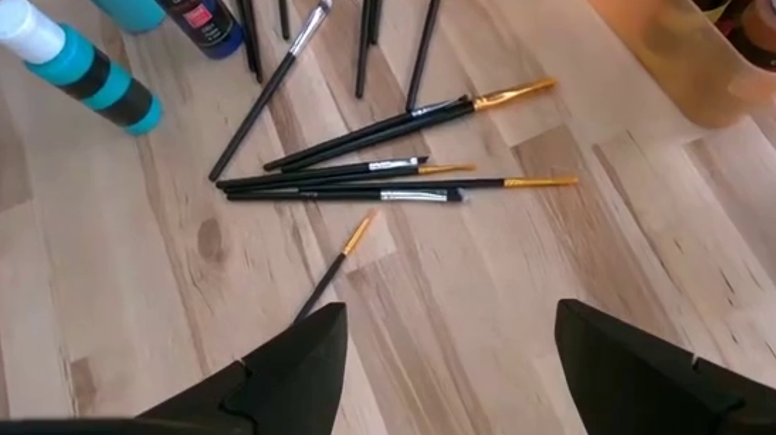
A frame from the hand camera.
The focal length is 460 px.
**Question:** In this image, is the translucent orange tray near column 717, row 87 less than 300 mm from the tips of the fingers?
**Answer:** Yes

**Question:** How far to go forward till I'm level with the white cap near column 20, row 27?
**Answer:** 162 mm

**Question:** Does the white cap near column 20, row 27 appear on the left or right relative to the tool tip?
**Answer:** Left

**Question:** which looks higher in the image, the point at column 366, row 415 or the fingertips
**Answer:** The fingertips

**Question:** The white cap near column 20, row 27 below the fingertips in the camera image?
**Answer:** No

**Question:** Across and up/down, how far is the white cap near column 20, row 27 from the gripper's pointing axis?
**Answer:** 215 mm left, then 75 mm up

